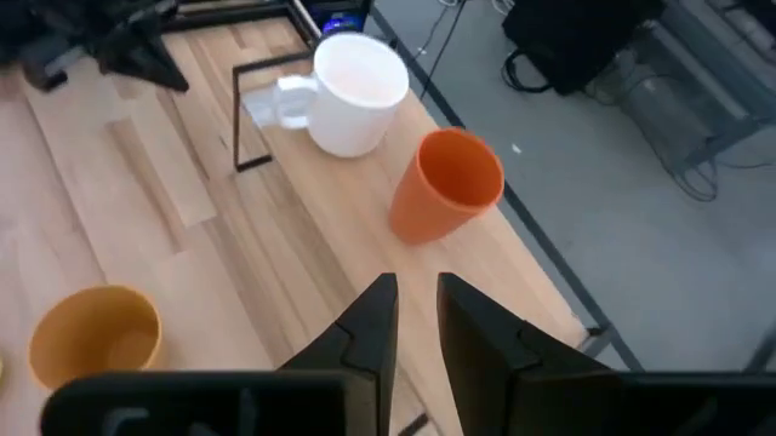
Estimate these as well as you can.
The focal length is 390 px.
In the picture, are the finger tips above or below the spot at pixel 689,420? The finger tips appear above the spot at pixel 689,420 in the picture.
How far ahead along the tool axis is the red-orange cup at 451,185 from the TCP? Approximately 26.0 cm.
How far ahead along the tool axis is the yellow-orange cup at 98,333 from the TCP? Approximately 20.0 cm.
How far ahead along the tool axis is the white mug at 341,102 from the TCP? Approximately 24.8 cm.
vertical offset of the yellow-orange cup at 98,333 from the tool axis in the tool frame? Move the gripper 16.6 cm down.
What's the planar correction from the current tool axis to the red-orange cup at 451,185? You'd move 5.2 cm right and 4.3 cm down.
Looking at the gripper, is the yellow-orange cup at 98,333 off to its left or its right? Should be left.
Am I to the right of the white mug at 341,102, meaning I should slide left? yes
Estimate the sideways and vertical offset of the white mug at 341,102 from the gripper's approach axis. Move 4.7 cm left and 3.3 cm up.
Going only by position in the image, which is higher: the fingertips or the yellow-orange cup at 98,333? In the image, the fingertips appear higher than the yellow-orange cup at 98,333.
